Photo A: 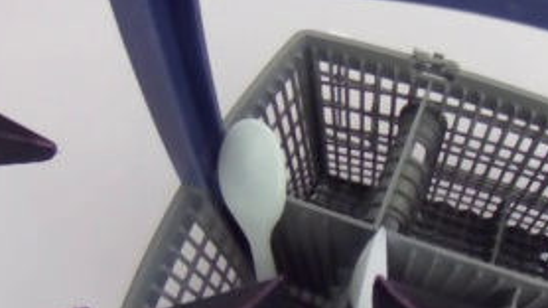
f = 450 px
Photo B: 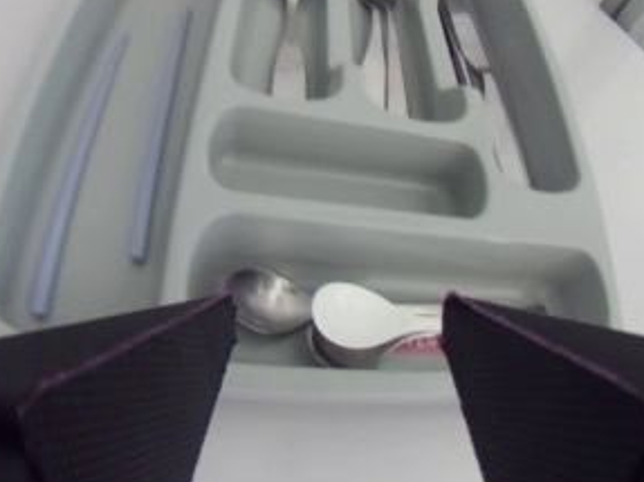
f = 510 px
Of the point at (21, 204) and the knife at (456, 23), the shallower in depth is the point at (21, 204).
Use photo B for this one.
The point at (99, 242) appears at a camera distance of 8 inches.
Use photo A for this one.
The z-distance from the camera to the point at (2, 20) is 18 inches.
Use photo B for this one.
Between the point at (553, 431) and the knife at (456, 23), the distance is 14 inches.
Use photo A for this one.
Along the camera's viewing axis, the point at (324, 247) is 6 inches out.
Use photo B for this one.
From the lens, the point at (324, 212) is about 8 inches away.
